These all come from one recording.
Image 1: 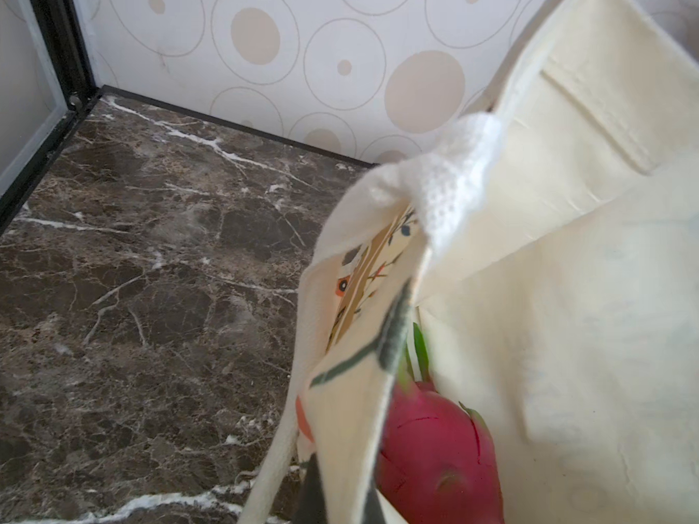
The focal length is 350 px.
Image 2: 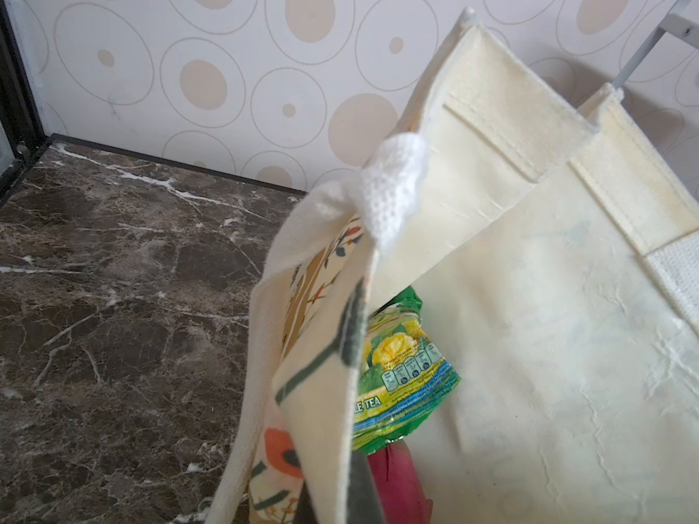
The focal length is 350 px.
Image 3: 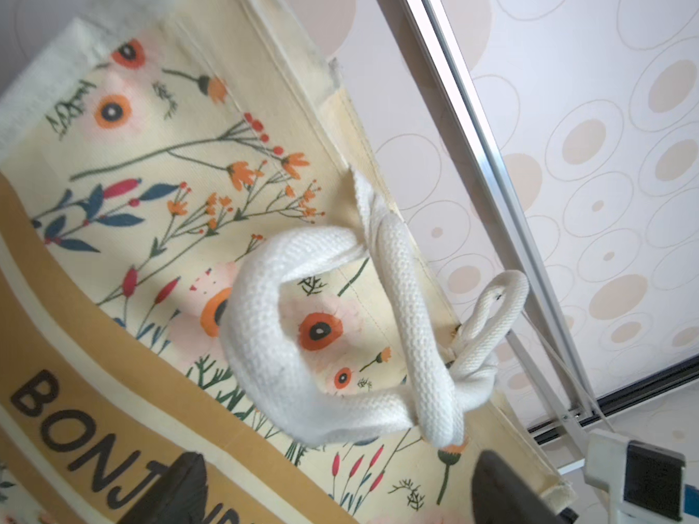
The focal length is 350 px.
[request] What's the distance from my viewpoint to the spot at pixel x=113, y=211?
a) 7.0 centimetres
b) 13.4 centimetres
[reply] b)
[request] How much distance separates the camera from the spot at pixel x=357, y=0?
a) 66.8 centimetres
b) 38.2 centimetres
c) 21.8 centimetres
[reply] b)
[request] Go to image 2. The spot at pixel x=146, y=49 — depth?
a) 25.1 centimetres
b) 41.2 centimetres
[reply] b)
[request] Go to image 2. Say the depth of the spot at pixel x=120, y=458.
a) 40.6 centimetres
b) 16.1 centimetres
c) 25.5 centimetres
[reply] c)
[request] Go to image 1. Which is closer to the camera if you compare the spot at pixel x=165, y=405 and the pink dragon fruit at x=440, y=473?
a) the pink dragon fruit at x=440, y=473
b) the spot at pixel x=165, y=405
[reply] a)
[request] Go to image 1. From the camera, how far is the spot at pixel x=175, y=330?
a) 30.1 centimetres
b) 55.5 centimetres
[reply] a)
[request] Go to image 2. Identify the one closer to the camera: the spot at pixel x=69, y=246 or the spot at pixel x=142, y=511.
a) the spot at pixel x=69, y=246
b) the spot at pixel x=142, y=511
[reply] b)
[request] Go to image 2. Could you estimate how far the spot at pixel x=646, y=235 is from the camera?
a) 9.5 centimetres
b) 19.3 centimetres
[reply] b)
